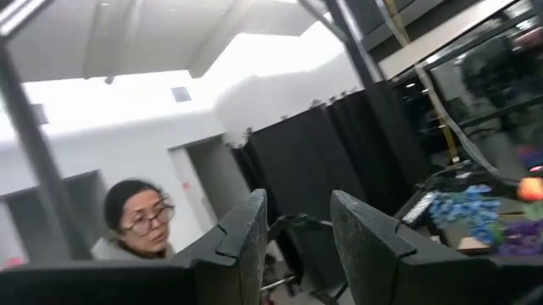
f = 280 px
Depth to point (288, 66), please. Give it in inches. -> That's 138.7 inches.
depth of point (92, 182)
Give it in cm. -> Close to 303.9 centimetres.
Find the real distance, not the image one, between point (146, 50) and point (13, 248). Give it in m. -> Straight line: 2.356 metres.
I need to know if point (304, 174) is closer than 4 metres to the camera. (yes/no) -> Yes
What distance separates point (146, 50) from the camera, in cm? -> Looks like 320.3 centimetres.
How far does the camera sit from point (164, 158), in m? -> It's 3.449 metres away.
